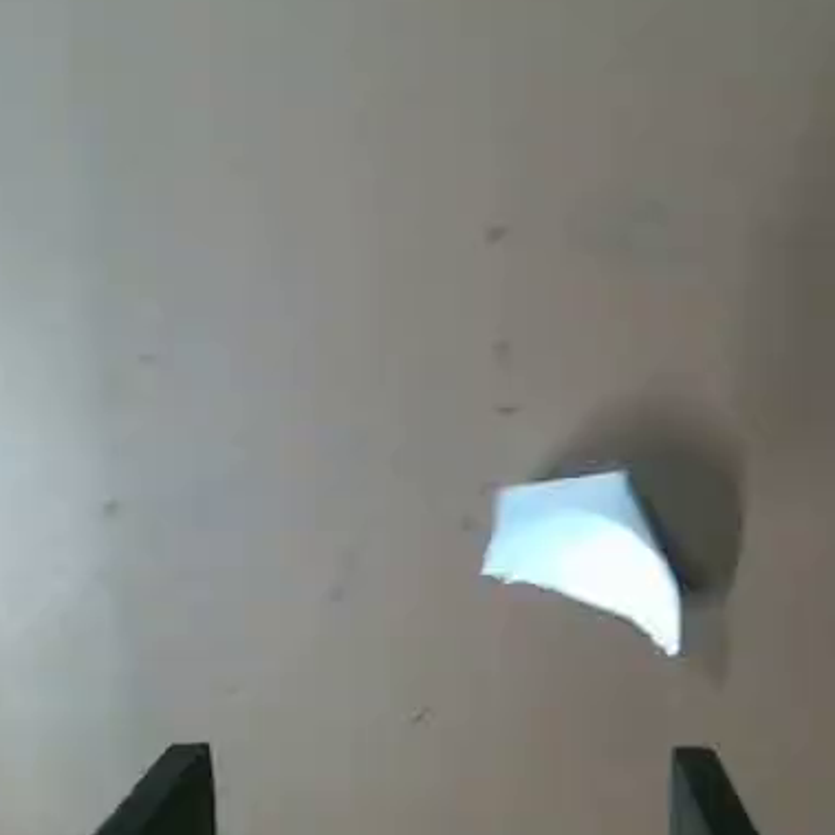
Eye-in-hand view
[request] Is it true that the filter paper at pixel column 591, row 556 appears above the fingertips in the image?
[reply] Yes.
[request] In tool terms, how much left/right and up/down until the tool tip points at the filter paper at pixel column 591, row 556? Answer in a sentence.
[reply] Move the gripper 4.0 centimeters to the right and 1.0 centimeters up.
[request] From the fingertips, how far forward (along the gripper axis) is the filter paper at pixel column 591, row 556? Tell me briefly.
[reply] 12.5 centimeters more.
